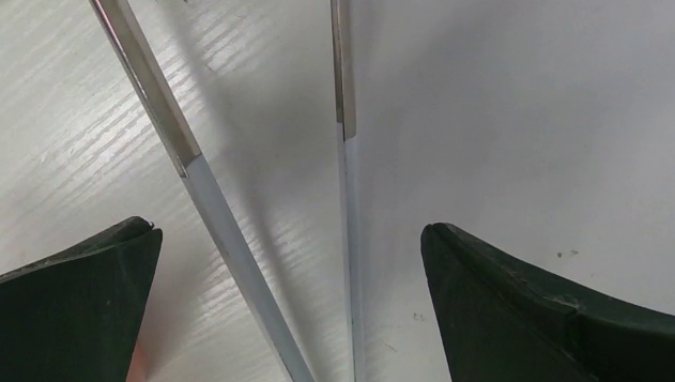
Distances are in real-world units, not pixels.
Measured point to point, the spot at (362, 301) and the spot at (100, 109) are 0.13 meters apart.
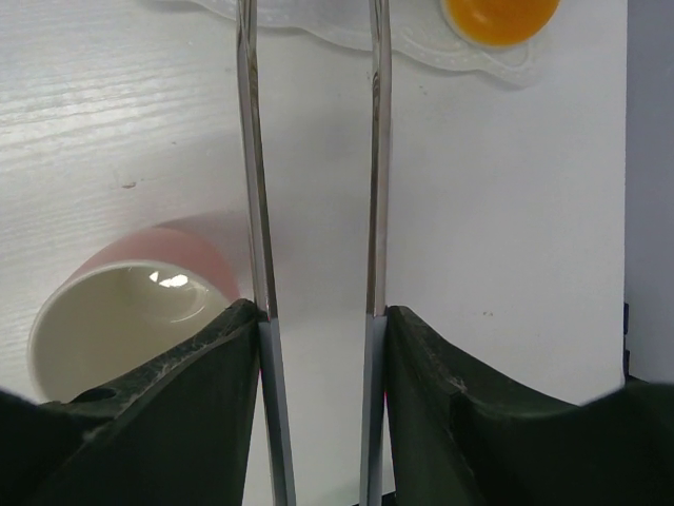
Measured point to point, the spot at (127, 293) and the spot at (253, 232) are 0.08 meters apart.
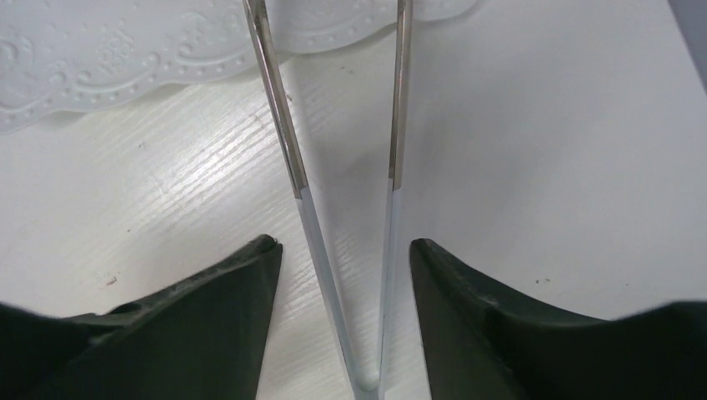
Measured point to point, the spot at (248, 269) and the spot at (468, 177) are 0.14 meters apart.
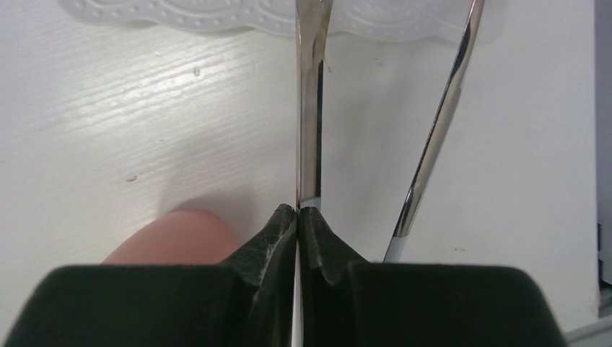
Measured point to point, the spot at (494, 207) and the spot at (460, 60) are 0.12 meters apart.
